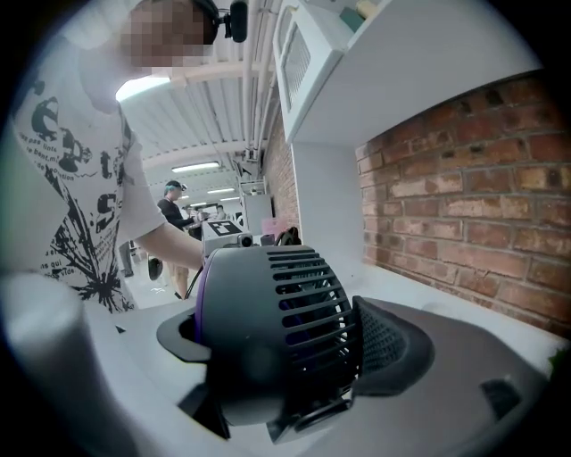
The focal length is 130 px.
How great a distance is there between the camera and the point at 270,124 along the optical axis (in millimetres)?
1998

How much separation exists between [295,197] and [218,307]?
1.415m

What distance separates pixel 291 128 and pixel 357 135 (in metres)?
0.210

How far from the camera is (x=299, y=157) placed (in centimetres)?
39.1

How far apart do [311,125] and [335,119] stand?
6.2cm

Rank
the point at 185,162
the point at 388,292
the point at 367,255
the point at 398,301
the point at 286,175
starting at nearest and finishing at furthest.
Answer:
the point at 398,301, the point at 388,292, the point at 367,255, the point at 286,175, the point at 185,162

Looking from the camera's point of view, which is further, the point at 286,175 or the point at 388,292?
the point at 286,175

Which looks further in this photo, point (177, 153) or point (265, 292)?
point (177, 153)

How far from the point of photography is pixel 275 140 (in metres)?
1.942

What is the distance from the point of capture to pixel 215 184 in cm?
395.0

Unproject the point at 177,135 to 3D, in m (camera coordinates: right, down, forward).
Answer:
(-2.283, -1.962, 2.019)

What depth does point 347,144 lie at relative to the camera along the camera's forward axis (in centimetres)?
40.6

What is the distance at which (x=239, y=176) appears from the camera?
3.762 m

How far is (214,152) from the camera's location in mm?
2763

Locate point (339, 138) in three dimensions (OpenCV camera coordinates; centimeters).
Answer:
(16.8, -29.0, 37.2)

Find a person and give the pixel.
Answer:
(174, 210)

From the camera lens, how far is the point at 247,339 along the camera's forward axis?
0.189ft

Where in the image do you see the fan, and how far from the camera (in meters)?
[267,330], 0.063 meters
